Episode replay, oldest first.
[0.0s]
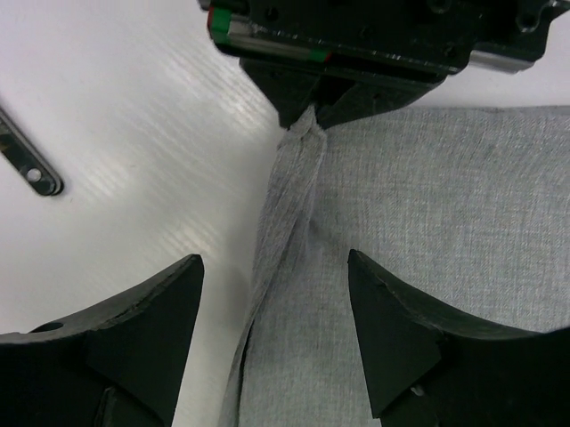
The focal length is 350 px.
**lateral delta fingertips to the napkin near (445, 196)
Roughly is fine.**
88 mm to the right.

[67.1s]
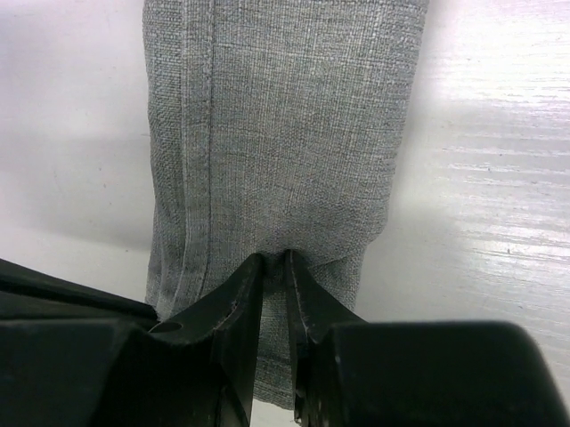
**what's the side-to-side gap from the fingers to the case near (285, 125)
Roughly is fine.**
5 mm to the right.

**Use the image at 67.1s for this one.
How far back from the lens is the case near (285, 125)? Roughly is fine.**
127 mm.

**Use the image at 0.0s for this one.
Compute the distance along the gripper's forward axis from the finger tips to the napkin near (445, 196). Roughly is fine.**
43 mm.

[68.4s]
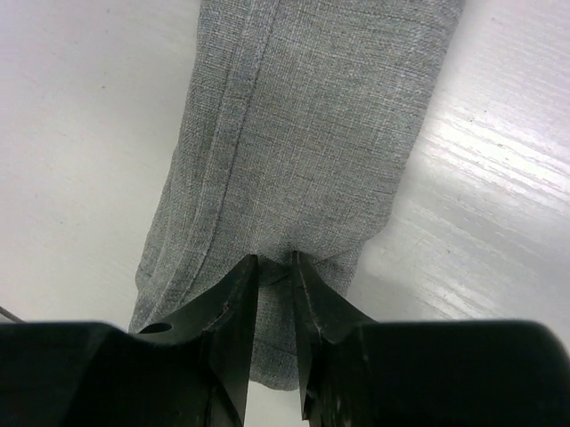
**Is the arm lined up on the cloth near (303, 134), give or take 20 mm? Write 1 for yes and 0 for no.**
0

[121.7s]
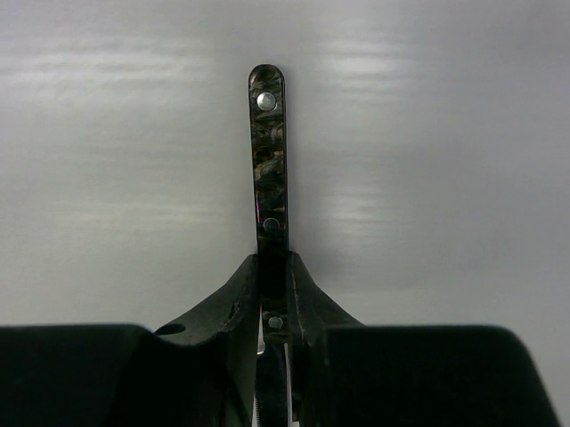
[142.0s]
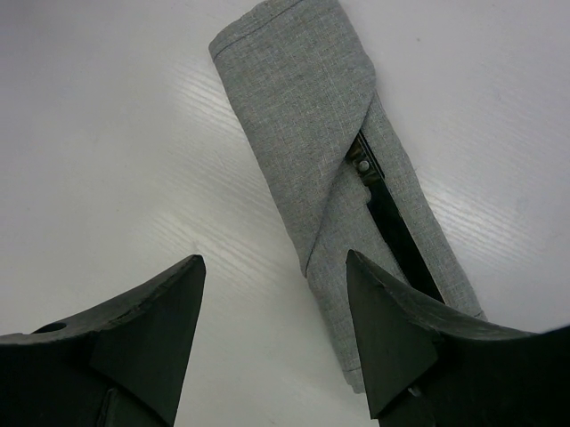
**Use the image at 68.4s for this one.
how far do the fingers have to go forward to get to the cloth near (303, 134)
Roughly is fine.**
33 mm.

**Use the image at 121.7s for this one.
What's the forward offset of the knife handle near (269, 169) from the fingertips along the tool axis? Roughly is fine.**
17 mm.

